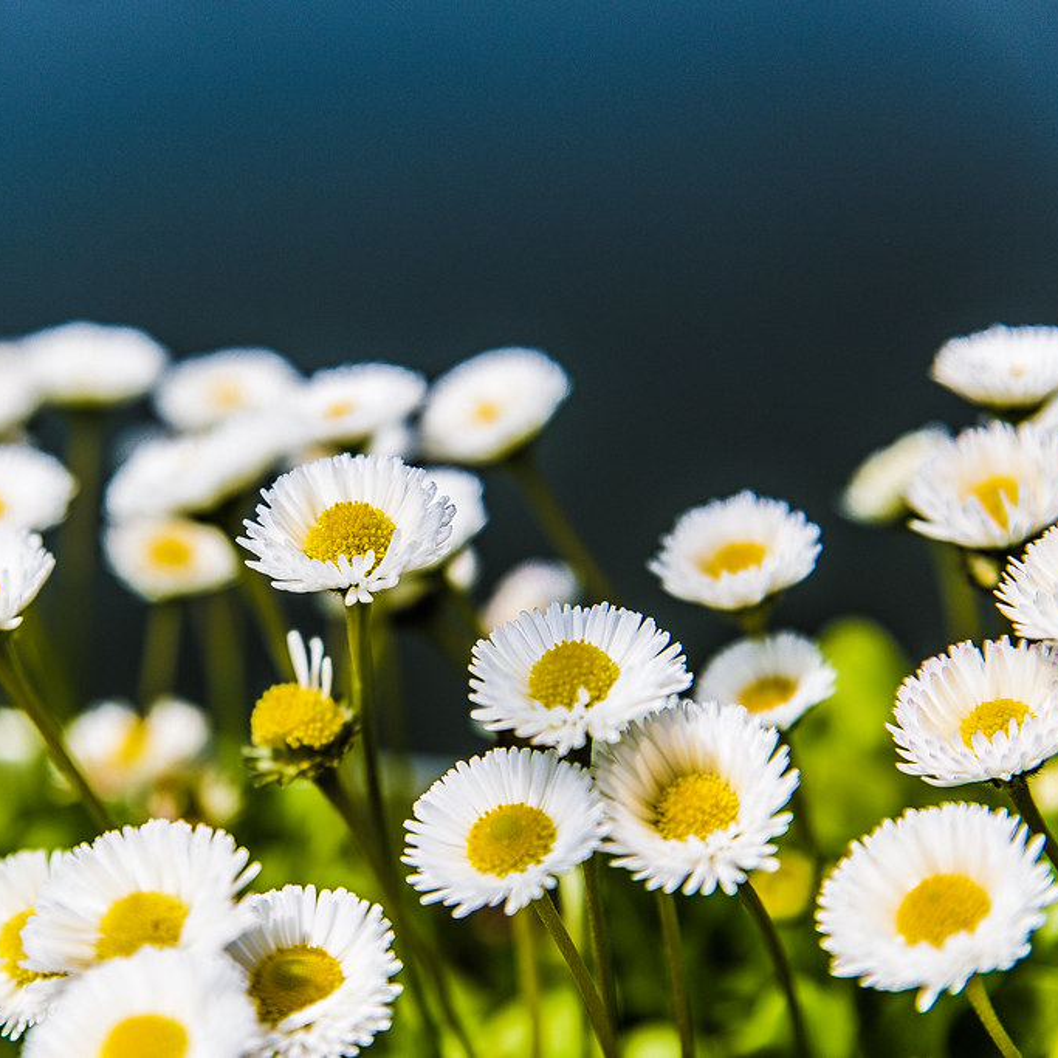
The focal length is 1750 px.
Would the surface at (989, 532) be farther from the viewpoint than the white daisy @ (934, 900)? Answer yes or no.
yes

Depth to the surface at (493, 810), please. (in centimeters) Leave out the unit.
17.5

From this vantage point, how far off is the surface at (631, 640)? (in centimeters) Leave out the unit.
17.9

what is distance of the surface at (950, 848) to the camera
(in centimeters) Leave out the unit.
17.3

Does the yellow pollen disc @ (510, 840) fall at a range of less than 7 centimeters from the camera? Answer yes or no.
no

